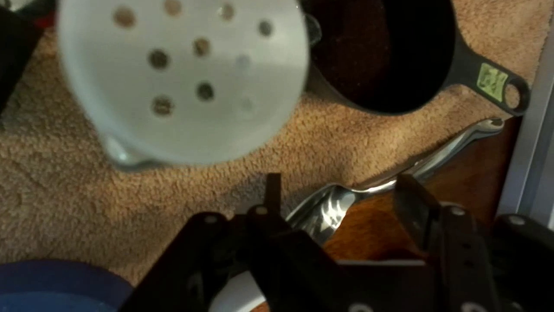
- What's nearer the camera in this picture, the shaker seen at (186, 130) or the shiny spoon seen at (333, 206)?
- The shaker sits closer.
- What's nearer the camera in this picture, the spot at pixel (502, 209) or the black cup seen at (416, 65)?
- The black cup seen at (416, 65) sits closer.
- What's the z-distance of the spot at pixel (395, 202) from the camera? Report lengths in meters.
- 0.165m, roughly.
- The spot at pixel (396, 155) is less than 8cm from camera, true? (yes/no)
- no
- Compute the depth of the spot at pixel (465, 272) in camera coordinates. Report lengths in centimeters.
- Around 8.2cm.
